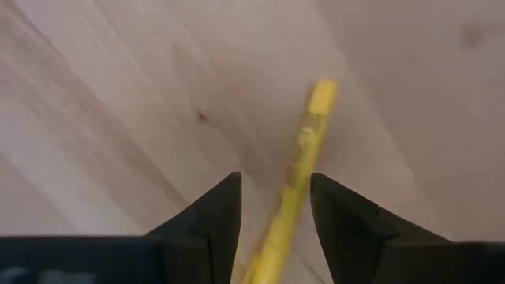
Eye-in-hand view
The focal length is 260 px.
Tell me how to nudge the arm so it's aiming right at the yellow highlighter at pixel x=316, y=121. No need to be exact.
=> 14 mm to the right; 29 mm up
